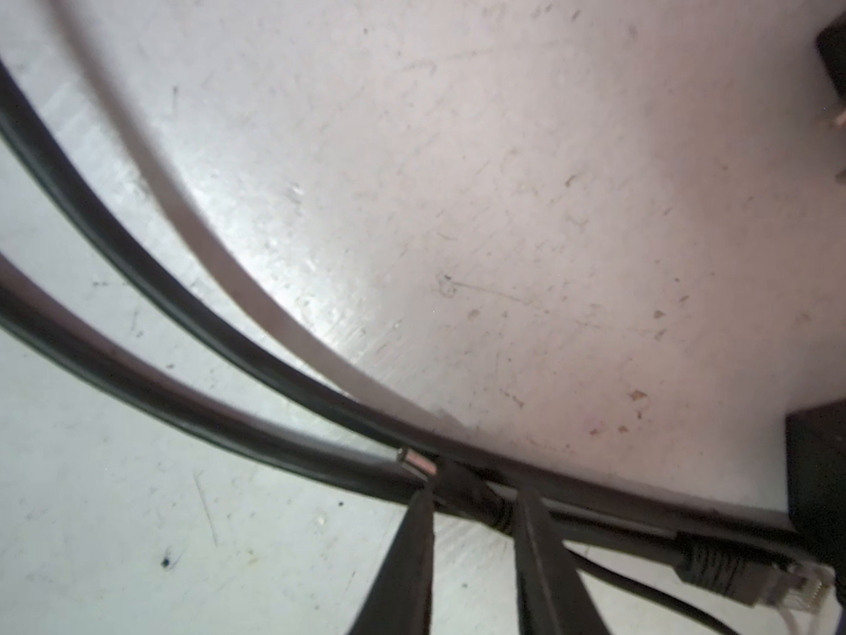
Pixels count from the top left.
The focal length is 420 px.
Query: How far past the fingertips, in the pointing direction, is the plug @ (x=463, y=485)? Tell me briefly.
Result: Along the tool axis, the plug @ (x=463, y=485) sits beyond the tool tip by 10mm.
